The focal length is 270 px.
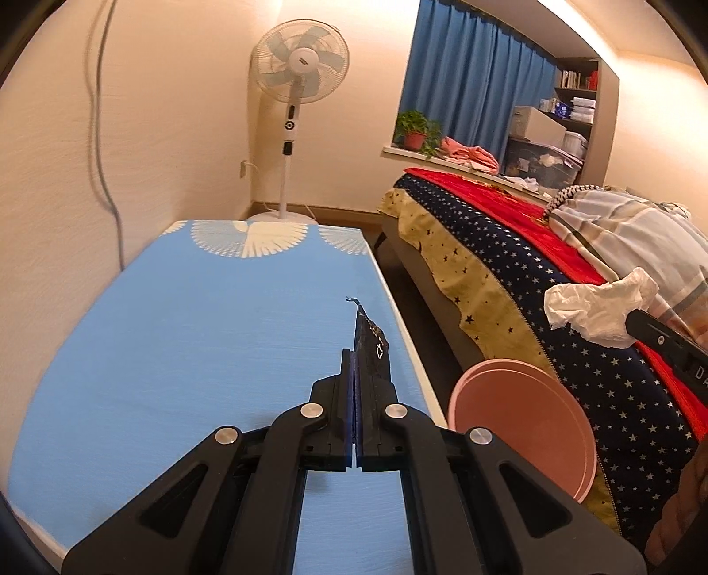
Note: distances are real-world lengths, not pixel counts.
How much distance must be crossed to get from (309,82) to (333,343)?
3.900 ft

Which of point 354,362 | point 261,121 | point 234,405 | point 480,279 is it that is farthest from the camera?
point 261,121

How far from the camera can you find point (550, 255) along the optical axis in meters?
0.402

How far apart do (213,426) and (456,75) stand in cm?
262.7

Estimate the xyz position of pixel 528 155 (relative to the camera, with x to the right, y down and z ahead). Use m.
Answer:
(1.523, -1.178, 1.825)

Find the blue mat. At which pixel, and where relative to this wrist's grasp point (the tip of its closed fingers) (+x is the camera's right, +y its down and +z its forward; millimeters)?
[199,336], offset (-189, 24, 161)

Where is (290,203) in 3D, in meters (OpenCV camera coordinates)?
(-0.377, -0.506, 1.524)

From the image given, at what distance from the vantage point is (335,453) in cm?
6.6

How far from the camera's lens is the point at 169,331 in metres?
0.283

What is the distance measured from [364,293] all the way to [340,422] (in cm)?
33.8

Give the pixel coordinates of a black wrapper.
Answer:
(371, 354)

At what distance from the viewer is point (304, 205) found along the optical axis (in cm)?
154.4

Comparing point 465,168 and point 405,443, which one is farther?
point 465,168

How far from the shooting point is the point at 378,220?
1659 mm

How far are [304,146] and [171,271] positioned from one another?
1234mm

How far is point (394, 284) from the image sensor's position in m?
1.182

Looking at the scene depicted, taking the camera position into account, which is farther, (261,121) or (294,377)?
(261,121)

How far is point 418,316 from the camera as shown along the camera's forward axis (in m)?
1.000

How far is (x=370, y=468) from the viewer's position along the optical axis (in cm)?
6.7
